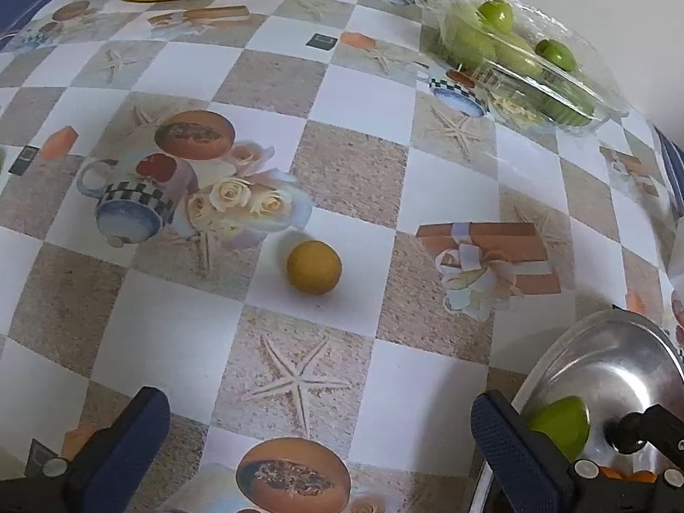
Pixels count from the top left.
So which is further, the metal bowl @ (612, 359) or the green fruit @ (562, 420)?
metal bowl
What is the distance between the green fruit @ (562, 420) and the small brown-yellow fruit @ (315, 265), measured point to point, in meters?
0.147
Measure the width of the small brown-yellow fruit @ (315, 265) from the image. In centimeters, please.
2.5
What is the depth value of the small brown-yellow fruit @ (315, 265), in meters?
0.165
